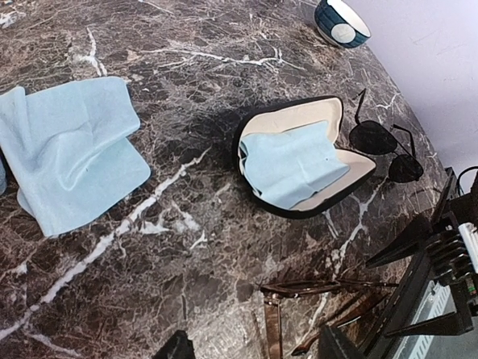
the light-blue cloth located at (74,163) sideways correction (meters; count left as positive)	0.12
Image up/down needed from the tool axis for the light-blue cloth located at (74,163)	up
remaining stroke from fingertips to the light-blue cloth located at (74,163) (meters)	0.09
